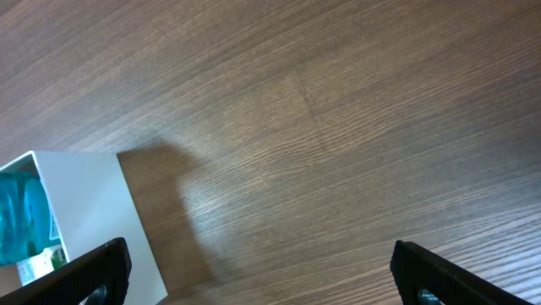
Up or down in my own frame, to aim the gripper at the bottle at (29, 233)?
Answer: down
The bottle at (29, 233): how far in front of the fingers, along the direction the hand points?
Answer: 10.7 cm
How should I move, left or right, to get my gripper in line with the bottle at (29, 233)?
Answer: left
